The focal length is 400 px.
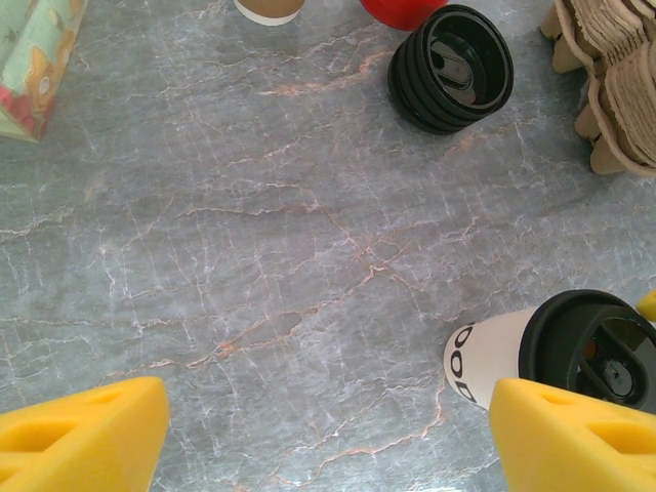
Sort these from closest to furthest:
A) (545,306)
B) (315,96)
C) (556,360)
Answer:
(556,360) → (545,306) → (315,96)

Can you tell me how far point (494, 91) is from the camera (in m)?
0.326

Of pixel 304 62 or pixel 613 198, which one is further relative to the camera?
pixel 613 198

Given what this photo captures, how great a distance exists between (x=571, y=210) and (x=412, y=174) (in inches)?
6.44

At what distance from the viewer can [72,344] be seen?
0.837ft

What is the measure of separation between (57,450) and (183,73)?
0.310 meters

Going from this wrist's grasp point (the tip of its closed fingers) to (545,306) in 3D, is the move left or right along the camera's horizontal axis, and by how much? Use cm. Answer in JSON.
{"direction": "right", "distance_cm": 12.3}

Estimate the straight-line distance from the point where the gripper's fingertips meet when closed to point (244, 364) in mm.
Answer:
197

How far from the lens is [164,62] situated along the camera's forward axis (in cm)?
31.2

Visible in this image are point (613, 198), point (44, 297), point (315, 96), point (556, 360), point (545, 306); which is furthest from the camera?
point (613, 198)

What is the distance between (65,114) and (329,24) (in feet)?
0.749

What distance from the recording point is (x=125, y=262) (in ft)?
0.896

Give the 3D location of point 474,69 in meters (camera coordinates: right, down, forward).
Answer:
(0.127, -0.149, 0.336)

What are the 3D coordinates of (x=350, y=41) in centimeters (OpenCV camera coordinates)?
(2.4, -18.4, 35.8)

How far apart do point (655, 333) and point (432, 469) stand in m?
0.172

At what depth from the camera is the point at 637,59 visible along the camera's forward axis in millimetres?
321

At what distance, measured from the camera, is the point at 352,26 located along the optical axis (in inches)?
14.28

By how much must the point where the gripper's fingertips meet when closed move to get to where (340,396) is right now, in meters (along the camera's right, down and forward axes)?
(0.012, 0.072, 0.195)

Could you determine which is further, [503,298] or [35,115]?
[503,298]

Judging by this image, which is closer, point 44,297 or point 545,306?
point 545,306

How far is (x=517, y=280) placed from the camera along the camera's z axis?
34.6 cm

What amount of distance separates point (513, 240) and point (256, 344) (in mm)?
237

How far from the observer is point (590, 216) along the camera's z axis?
15.01 inches

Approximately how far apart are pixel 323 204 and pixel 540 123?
0.242 metres

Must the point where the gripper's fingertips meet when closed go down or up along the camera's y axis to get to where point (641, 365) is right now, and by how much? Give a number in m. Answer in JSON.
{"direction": "down", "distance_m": 0.027}

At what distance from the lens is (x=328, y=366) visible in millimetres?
291

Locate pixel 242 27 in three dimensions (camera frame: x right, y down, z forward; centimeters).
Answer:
(-6.7, -18.4, 33.5)
